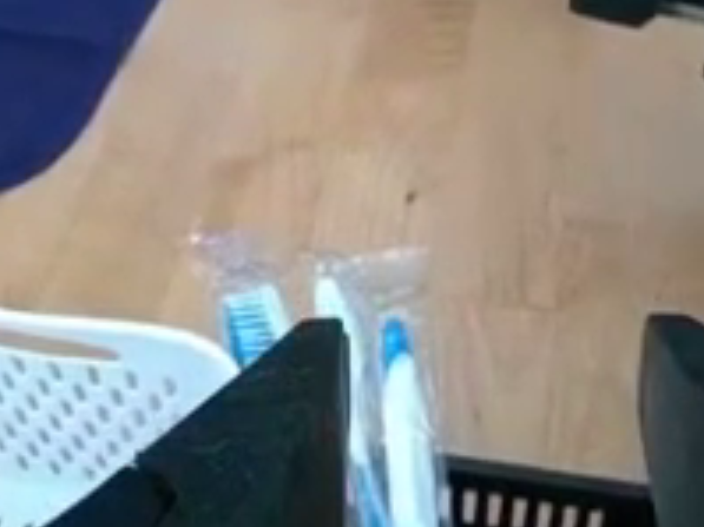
| depth at the spot at pixel (x=631, y=206) | 437 millimetres. |
| the spot at pixel (x=376, y=175) → the spot at pixel (x=631, y=206) length | 99 millimetres. |
| distance from camera to the spot at pixel (x=249, y=171) | 457 millimetres. |
| the spot at pixel (x=47, y=221) depth (from camera) | 445 millimetres. |
| range the spot at pixel (x=40, y=362) to the spot at pixel (x=443, y=54) | 244 millimetres. |
